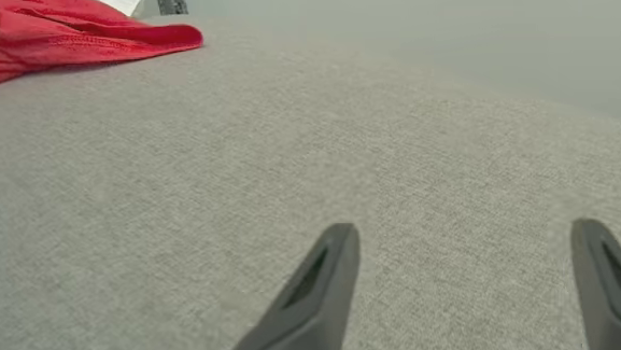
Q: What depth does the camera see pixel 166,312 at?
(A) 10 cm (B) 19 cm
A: B
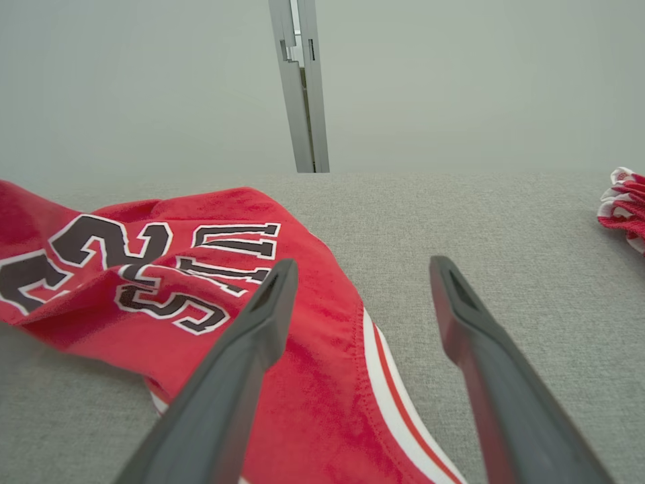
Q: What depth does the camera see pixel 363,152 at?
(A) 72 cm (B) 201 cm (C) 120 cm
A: A
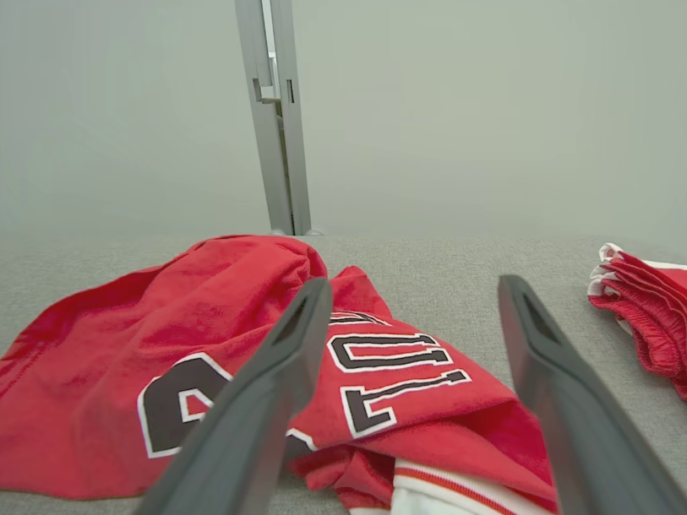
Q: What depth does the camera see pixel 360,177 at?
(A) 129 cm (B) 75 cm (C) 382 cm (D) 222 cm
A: B
